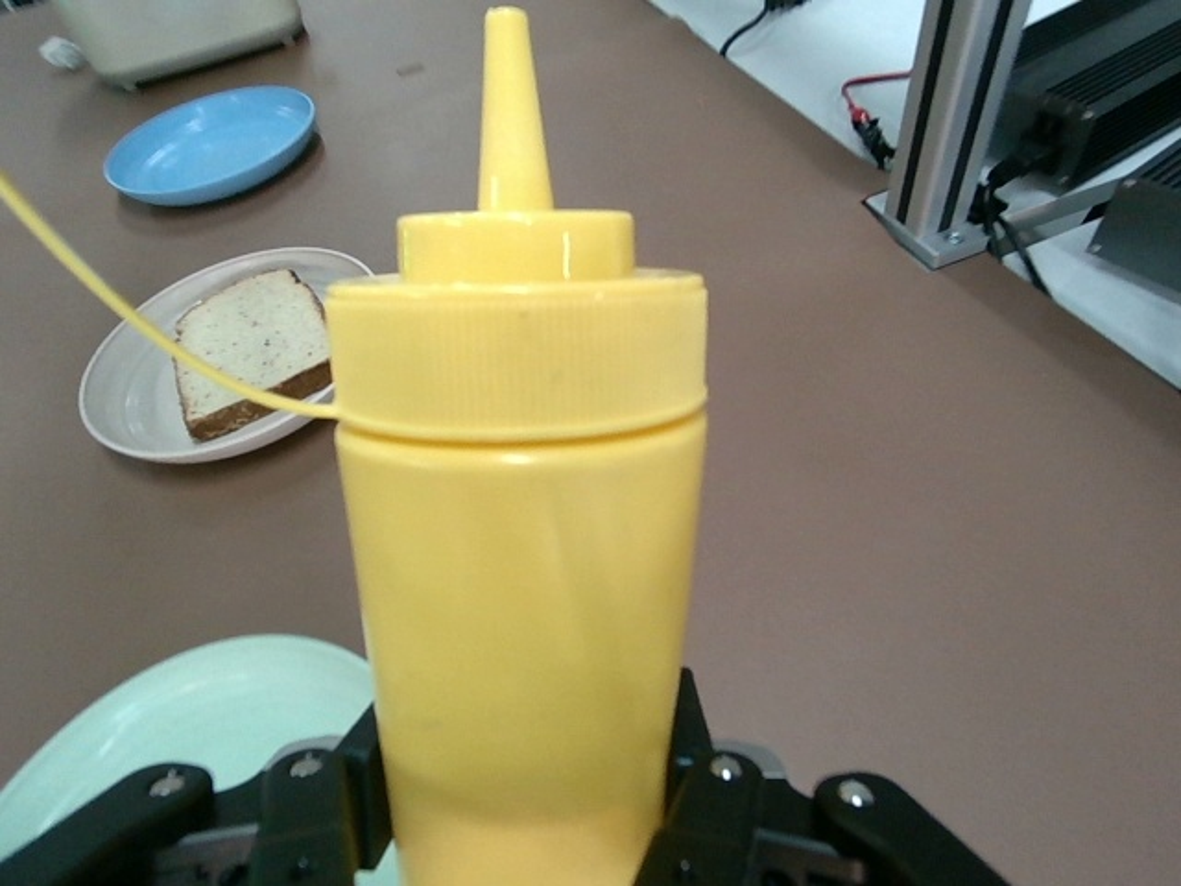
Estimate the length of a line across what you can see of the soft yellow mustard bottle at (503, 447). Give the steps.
True size ≈ 4.8 cm
Edge pixels: (338, 447), (702, 447)
Size in the image = 702 - 338 = 364 px
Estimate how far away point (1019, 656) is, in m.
0.29
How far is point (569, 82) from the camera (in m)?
0.70
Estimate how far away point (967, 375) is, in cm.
39.4
